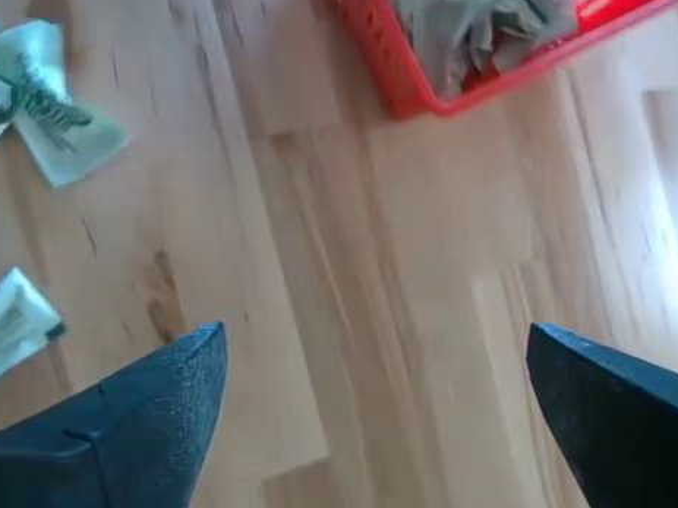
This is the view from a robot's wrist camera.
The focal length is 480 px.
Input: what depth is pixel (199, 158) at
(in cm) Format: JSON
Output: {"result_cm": 19.9}
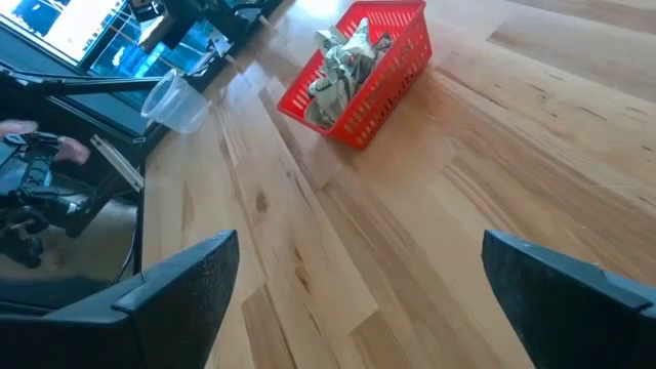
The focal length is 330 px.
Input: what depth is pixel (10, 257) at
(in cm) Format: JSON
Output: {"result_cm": 48.8}
